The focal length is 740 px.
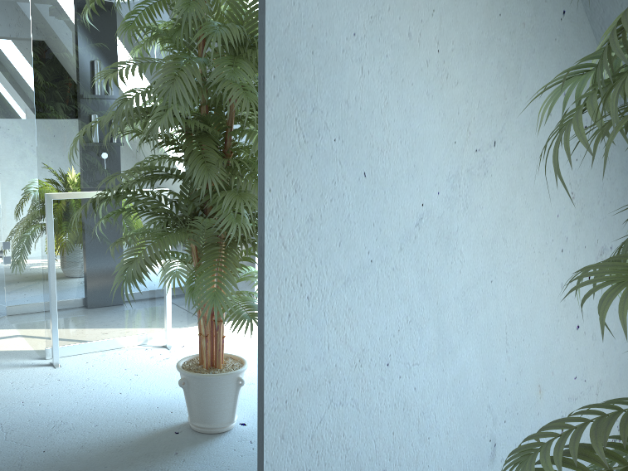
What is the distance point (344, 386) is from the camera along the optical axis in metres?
1.91

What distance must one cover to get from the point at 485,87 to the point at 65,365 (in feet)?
4.30

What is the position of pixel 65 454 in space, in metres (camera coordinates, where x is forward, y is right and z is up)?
(1.54, -0.53, -0.46)

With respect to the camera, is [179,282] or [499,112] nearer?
[179,282]

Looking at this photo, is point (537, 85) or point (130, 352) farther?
point (537, 85)

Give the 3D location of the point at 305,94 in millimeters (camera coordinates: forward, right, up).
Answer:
(1727, -20, 331)

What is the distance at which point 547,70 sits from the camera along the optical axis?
2.17 metres

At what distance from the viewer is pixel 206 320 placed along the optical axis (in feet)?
5.51

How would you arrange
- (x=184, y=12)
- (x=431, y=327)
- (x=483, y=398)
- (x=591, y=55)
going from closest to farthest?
(x=591, y=55) < (x=184, y=12) < (x=431, y=327) < (x=483, y=398)

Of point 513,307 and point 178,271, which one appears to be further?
point 513,307

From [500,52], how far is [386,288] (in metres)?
0.73

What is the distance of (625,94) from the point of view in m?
0.97

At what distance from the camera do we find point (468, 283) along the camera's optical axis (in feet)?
6.92

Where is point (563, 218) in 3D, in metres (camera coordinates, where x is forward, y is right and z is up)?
(2.30, 0.77, 0.05)

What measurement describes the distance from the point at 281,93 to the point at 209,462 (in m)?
0.88

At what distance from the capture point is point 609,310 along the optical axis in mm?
2493

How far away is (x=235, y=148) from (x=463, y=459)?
119 cm

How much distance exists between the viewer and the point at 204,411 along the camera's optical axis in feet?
5.60

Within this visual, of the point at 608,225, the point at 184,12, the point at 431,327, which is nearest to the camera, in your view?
the point at 184,12

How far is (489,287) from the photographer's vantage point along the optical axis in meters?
2.16

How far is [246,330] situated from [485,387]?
849 mm

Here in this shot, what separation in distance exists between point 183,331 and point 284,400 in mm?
334

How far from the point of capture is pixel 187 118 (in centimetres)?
159
